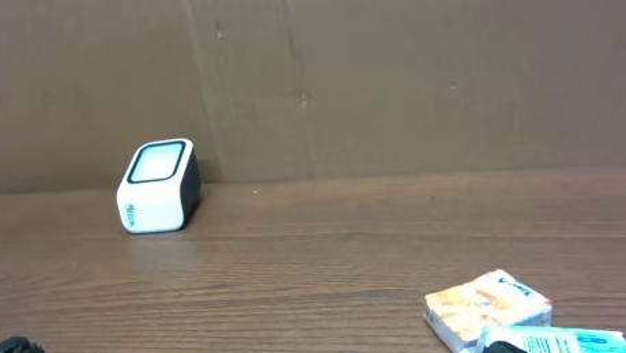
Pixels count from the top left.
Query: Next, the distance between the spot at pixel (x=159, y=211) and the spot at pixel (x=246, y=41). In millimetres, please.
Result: Around 256 mm.
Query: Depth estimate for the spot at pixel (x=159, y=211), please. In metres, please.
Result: Around 0.549 m.
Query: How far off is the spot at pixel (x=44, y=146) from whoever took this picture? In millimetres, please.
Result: Around 752 mm.
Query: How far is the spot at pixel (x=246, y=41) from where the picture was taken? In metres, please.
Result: Around 0.601 m.
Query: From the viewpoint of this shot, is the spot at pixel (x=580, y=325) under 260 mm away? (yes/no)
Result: No.
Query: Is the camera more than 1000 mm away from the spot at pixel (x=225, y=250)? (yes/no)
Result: No.
